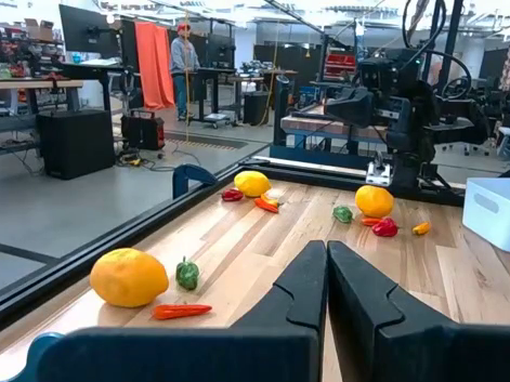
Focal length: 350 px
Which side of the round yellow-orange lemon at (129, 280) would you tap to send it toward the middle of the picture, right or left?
Left.
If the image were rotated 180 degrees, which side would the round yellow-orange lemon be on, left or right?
Right.
